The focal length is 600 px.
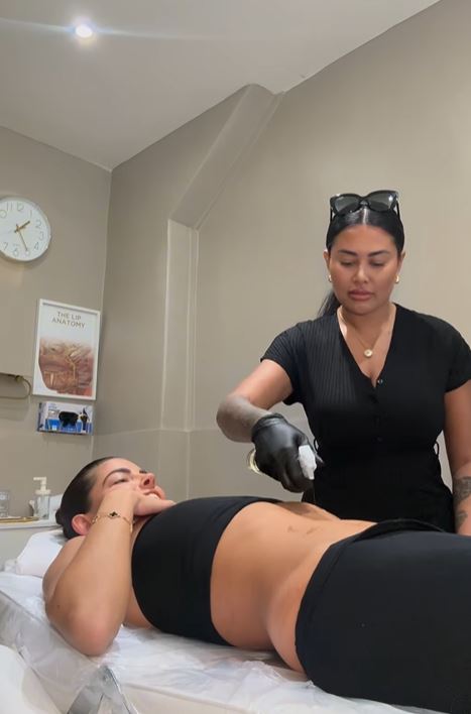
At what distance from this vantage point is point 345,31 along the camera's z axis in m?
1.89

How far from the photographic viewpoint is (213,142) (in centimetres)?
226

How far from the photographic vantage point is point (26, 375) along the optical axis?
7.69 feet

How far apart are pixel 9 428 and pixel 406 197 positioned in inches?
64.2

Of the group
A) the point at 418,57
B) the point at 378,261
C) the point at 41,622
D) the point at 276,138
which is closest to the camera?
the point at 41,622

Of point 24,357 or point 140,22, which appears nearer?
point 140,22

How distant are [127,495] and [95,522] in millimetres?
95

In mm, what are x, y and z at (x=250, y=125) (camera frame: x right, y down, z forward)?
(57, -865, 2248)

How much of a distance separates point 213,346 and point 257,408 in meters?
1.15

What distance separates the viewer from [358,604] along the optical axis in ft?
2.32

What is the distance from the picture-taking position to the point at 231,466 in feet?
6.77

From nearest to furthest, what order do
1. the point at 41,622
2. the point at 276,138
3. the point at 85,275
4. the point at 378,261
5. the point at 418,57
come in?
the point at 41,622 → the point at 378,261 → the point at 418,57 → the point at 276,138 → the point at 85,275

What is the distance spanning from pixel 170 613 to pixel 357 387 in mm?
532

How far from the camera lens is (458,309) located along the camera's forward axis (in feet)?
5.21

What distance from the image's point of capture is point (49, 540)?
154cm

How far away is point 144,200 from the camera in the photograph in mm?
2537

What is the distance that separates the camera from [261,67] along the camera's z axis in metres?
2.07

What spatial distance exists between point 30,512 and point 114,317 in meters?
0.86

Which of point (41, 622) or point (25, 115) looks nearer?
point (41, 622)

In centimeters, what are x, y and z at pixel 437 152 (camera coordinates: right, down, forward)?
(57, -57, 169)

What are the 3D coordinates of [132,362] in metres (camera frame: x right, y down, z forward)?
(-0.41, 0.02, 2.43)

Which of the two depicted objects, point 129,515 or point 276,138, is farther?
point 276,138

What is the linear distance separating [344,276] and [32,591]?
3.06 ft
